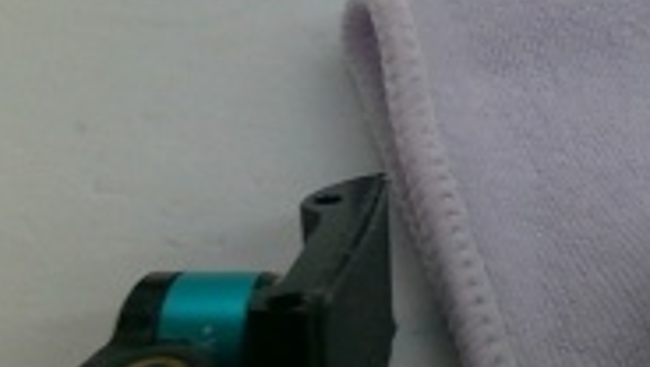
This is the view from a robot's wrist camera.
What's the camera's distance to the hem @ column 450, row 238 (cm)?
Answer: around 9.3 centimetres
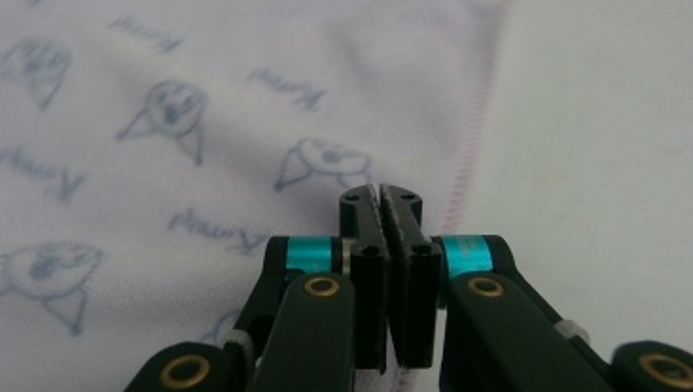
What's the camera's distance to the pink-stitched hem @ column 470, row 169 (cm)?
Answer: around 13.6 centimetres
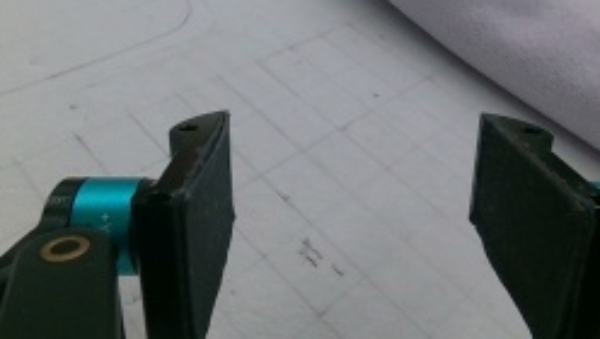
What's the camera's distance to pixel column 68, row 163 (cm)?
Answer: around 16.5 centimetres
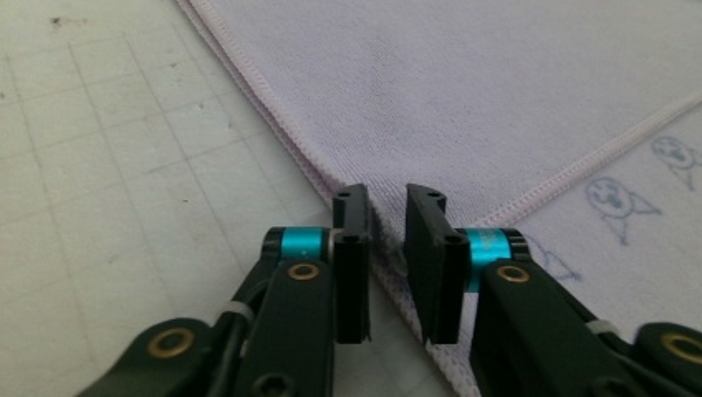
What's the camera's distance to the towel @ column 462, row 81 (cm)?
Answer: around 16.5 centimetres
